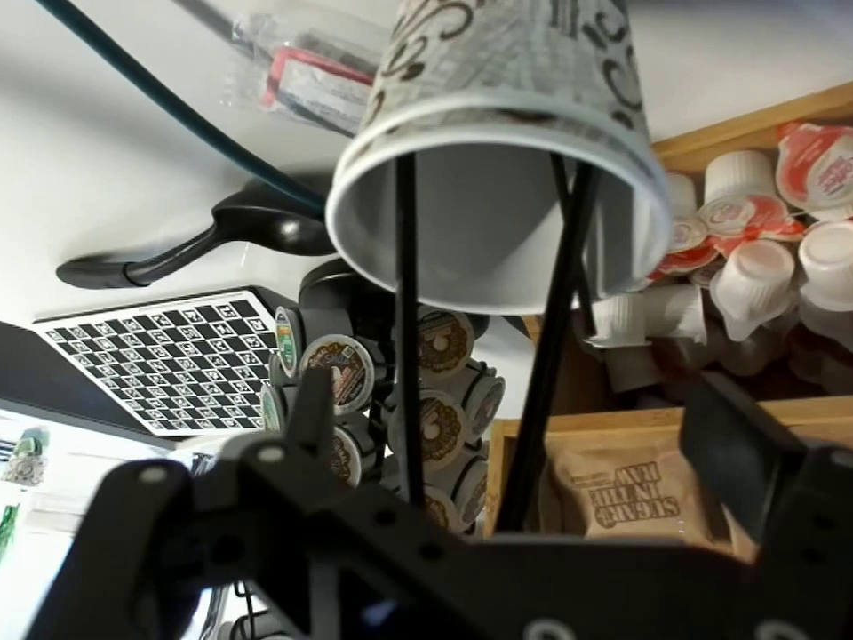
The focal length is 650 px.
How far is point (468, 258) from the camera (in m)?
0.213
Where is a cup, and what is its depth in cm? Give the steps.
Location: (514, 70)
Edge pixels: (340, 157), (655, 157)
Span in the image = 655 - 340 = 315 px
Physical span ≈ 7.4 cm
Distance from the camera = focal length * physical span / span in the image = 650 * 7.4 / 315 = 15.3 cm
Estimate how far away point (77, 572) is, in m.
0.086
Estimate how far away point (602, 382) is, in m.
0.388
